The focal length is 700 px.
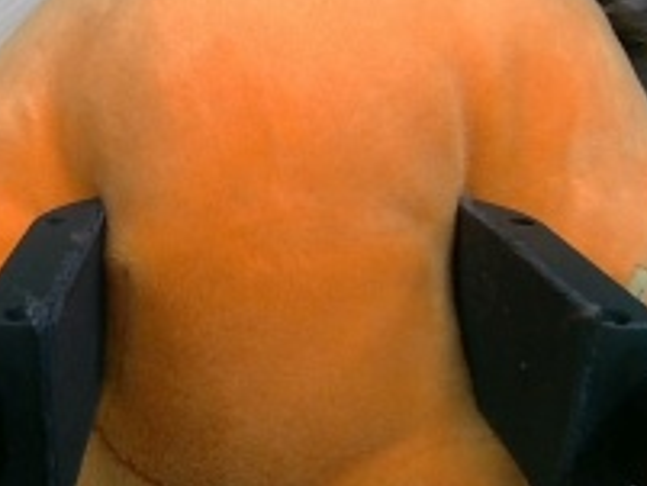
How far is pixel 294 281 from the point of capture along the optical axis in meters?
0.09

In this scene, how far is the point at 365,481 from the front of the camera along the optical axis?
8.7cm

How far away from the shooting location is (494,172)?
99 millimetres

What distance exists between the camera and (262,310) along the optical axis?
84mm

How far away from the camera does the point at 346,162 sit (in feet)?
0.28

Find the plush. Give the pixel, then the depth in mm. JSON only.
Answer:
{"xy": [294, 143], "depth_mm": 84}

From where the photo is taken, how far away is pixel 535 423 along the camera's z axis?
8.1 centimetres

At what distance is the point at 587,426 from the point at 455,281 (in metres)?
0.03

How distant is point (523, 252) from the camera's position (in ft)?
0.27

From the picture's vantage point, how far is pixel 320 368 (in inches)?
3.36

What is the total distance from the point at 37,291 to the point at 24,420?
1.3 centimetres

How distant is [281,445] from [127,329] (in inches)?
0.94

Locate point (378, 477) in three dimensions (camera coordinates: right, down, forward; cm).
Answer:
(0.6, 2.8, 8.7)

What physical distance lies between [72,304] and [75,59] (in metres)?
0.04

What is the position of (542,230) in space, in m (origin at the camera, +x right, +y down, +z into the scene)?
(0.026, -0.002, 0.090)
